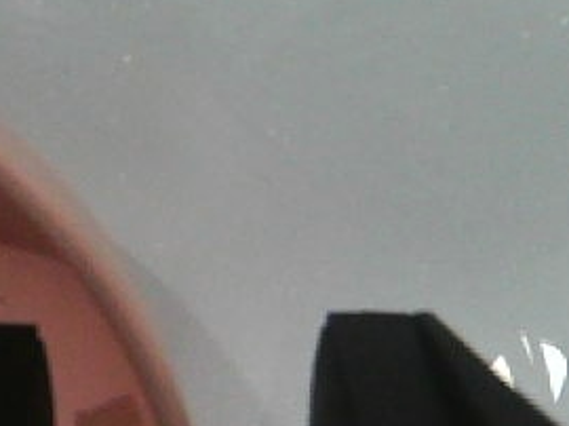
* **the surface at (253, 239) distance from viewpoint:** 16.7 cm
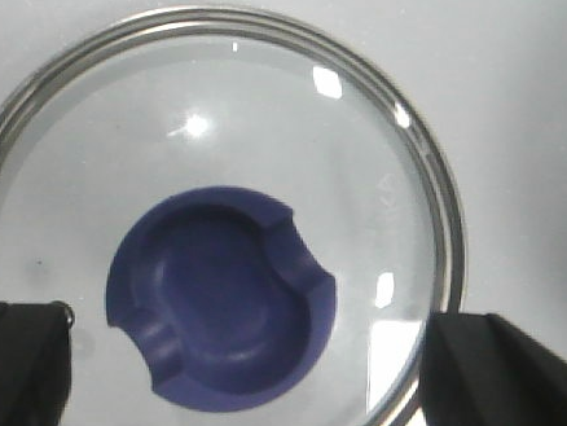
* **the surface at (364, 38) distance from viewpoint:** 22.3 cm
